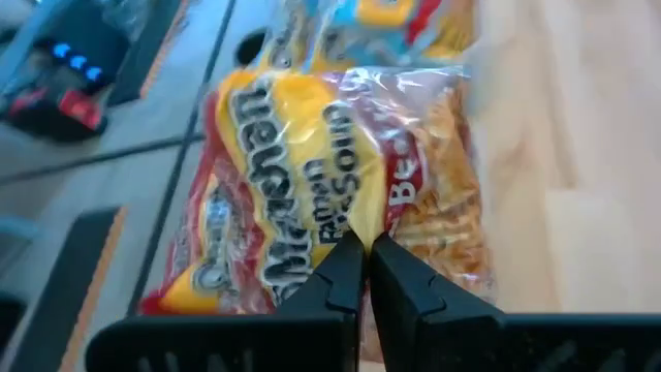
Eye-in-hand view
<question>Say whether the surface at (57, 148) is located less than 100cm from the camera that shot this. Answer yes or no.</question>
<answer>No</answer>
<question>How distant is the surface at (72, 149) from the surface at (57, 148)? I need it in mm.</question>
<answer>275mm</answer>
